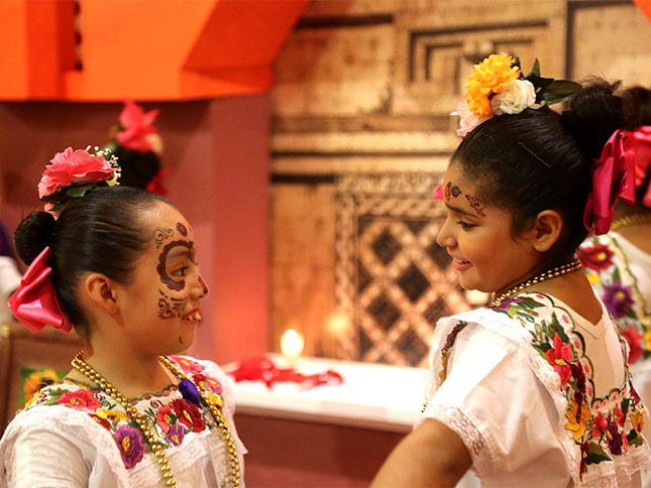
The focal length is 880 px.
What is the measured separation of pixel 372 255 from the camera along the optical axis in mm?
3752

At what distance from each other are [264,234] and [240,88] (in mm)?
658

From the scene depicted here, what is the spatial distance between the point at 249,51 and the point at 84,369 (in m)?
2.26

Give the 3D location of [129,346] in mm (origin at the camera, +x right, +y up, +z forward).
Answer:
(-375, -196, 1689)

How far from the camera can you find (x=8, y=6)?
12.1 ft

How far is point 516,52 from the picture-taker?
3440mm

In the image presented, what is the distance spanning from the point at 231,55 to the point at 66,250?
2.06m

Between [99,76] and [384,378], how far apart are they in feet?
5.60

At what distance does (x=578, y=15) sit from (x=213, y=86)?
56.8 inches

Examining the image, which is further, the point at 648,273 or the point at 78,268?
the point at 648,273

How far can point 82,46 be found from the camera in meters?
3.75

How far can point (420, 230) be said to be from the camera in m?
3.65

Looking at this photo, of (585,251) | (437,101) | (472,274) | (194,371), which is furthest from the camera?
(437,101)

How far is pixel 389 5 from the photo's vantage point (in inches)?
144

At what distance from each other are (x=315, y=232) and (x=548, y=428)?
2.49 meters

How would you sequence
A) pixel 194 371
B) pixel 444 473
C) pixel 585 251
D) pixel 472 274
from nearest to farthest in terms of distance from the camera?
pixel 444 473, pixel 472 274, pixel 194 371, pixel 585 251

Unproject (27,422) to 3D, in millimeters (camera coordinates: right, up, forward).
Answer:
(-521, -314, 1541)

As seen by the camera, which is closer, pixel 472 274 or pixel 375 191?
pixel 472 274

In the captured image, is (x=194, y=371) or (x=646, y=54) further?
(x=646, y=54)

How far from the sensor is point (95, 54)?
3650 millimetres

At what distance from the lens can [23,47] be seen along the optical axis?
366cm

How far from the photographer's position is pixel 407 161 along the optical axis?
366cm

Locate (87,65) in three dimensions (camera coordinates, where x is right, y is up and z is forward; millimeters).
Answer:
(-993, 747, 3673)
